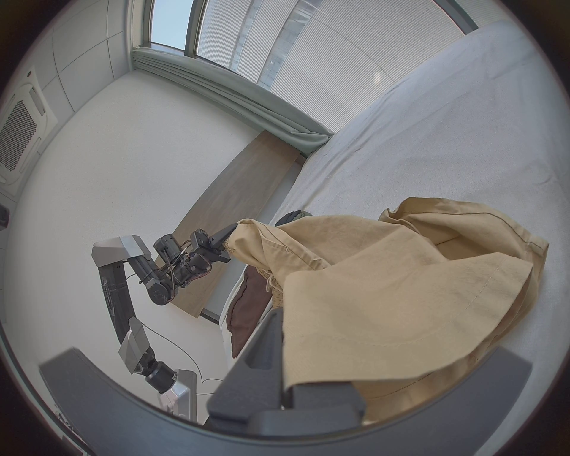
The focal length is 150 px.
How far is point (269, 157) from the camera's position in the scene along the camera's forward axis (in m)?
1.179

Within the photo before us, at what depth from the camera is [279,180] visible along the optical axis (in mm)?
1165

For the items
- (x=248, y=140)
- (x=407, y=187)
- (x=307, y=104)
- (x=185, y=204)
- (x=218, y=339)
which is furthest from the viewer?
(x=248, y=140)

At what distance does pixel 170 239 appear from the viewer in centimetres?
32.6

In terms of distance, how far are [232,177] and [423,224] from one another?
1.091 m

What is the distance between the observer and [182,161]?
929mm

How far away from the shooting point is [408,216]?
0.148 metres

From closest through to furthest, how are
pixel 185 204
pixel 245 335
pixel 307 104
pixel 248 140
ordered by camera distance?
1. pixel 245 335
2. pixel 185 204
3. pixel 307 104
4. pixel 248 140

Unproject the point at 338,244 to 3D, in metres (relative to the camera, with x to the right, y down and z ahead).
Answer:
(0.075, 0.023, 0.204)

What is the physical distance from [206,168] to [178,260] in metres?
0.909

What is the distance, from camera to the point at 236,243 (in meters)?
0.287

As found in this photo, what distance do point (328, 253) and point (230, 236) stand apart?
203 mm

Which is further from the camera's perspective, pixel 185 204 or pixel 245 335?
pixel 185 204

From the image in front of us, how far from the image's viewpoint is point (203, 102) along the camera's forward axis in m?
1.083

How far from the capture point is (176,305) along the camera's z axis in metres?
0.709

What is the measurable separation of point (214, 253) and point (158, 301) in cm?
18.8

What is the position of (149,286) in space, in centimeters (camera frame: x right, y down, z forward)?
(-30.5, 13.1, 26.3)

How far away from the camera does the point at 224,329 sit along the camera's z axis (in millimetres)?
593

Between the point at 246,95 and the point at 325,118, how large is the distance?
64.9cm

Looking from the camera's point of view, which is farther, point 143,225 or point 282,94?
point 282,94

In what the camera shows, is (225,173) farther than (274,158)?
No

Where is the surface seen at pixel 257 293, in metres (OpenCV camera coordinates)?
(-0.079, 0.194, 0.432)

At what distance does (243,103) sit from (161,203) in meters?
0.975
